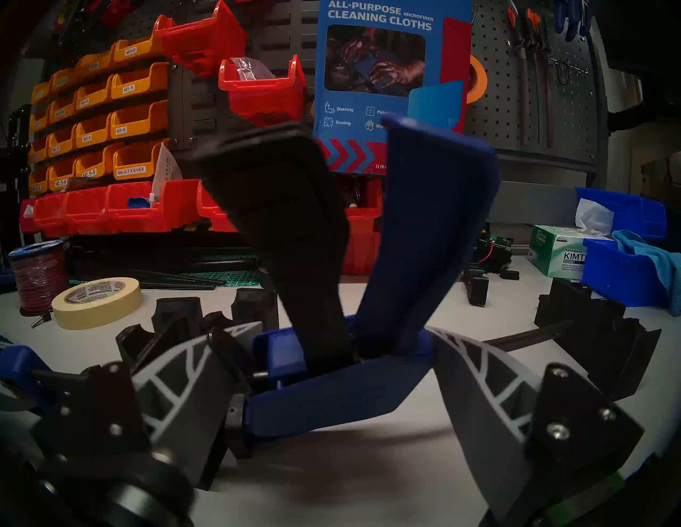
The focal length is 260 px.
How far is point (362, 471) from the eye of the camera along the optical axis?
0.123 m

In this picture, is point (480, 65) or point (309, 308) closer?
point (309, 308)

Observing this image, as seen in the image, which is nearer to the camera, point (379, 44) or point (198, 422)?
point (198, 422)

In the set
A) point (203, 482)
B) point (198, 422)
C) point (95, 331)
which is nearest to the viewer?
point (198, 422)

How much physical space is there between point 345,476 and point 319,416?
42 millimetres

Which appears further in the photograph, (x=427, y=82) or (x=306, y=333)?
(x=427, y=82)

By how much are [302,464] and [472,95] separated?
0.541 meters

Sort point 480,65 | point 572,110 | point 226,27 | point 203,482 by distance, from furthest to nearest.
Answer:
point 572,110 → point 480,65 → point 226,27 → point 203,482

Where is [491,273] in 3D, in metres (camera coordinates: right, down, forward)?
(0.269, 0.020, 0.427)

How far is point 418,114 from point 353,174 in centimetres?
10.1

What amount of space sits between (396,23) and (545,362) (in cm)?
37.4

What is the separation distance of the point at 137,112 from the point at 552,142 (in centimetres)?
82.6

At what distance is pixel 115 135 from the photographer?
396 millimetres

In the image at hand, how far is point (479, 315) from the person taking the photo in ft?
0.940

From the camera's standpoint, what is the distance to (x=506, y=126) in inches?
18.26

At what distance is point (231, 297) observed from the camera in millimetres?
337

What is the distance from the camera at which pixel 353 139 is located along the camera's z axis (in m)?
0.289

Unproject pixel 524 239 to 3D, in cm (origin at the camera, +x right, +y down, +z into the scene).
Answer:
(49.6, -5.8, 63.0)

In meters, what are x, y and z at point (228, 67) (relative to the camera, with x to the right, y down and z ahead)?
(-0.147, -0.267, 0.317)

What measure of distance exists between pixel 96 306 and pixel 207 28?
0.383 meters

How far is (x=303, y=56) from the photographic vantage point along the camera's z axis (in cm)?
43.5

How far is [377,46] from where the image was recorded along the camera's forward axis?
254 millimetres

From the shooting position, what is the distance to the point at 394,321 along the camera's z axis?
0.287 feet
